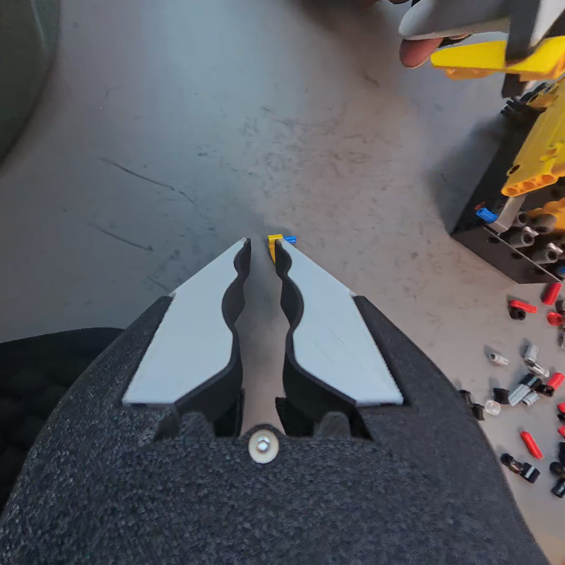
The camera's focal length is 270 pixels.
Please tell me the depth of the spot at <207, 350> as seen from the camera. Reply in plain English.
Depth: 75 millimeters.
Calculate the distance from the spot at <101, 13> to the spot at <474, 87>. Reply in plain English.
Just about 242 millimeters.
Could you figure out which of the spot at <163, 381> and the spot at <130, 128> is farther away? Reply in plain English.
It's the spot at <130, 128>.
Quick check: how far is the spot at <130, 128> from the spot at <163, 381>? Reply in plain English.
Estimated: 152 millimeters.
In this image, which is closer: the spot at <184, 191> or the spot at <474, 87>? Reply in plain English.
It's the spot at <184, 191>.
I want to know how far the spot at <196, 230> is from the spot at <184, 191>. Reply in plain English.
About 24 millimeters.
